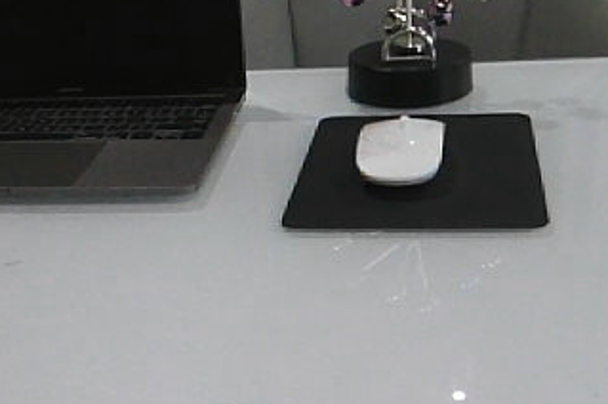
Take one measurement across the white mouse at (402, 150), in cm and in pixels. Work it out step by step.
True span ≈ 5.6 cm
Edges: (357, 150), (441, 150)
Apparent span = 441 - 357 = 84 px
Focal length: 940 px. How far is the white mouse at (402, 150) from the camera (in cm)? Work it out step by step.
Depth = focal length * true span / apparent span = 940 * 5.6 / 84 = 62.7 cm
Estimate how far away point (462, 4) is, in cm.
99.4
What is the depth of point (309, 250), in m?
0.553
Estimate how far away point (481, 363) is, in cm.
44.3
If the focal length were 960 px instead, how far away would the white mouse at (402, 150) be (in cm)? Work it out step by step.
Depth = focal length * true span / apparent span = 960 * 5.6 / 84 = 64.0 cm
